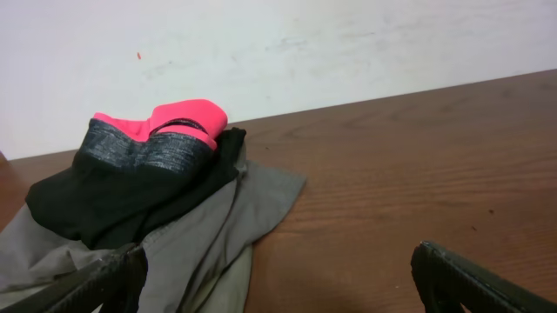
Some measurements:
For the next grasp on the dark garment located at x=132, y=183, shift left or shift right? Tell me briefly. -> Should be left.
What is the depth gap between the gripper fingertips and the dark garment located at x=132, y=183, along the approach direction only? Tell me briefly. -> Approximately 13.1 centimetres.
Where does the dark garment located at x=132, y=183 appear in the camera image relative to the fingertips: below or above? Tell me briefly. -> The dark garment located at x=132, y=183 appears above the fingertips in the camera image.
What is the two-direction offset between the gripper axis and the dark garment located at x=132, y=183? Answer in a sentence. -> It's 12.4 centimetres to the left and 5.2 centimetres down.
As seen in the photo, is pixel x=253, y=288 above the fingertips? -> No.
